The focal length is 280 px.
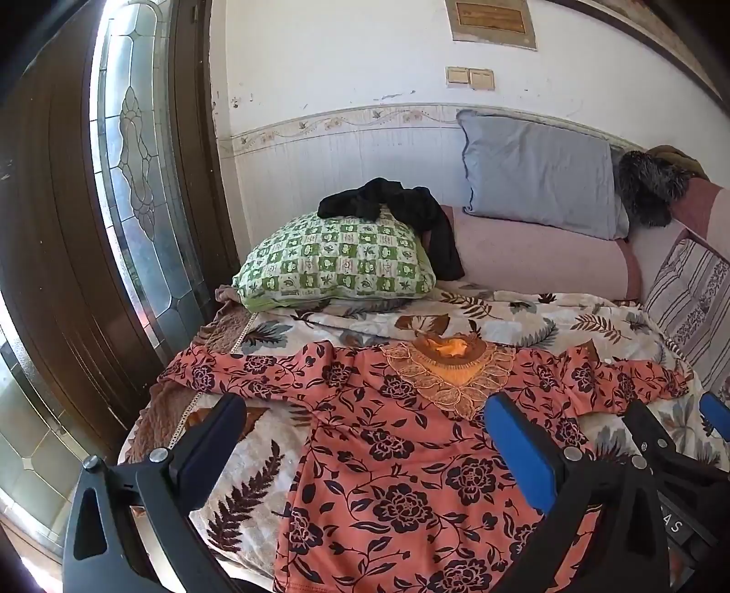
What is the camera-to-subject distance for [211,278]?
1084 mm

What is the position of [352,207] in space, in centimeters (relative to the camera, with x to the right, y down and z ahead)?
(-3.1, -28.6, 72.0)

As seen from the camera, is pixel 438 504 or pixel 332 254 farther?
pixel 332 254

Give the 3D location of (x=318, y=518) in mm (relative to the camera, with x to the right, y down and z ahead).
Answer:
(-58, 264, 287)

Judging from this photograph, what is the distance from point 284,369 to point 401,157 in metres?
0.820

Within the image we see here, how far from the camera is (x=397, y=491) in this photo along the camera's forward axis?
0.315 m

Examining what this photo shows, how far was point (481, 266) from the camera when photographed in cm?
73.3

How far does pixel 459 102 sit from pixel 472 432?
99.5 centimetres

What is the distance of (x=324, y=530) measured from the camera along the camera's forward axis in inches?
10.69

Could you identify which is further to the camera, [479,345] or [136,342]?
[136,342]

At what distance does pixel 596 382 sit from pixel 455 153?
0.835 m

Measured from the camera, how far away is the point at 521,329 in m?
0.598

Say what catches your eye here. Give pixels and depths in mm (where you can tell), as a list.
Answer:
- stained-glass door (132, 151)
- leaf-print blanket (256, 492): 320 mm

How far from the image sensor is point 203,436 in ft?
0.246

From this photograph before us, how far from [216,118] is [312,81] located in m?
0.445

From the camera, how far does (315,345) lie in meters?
0.551

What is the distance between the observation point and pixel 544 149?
0.644 metres

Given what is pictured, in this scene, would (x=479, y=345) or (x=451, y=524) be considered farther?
(x=479, y=345)
